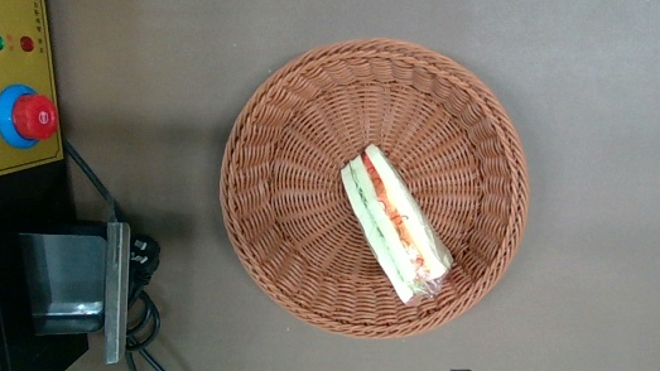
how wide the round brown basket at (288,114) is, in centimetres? The round brown basket at (288,114): about 29.1 cm.
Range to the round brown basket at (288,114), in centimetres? That's 48.4 cm.
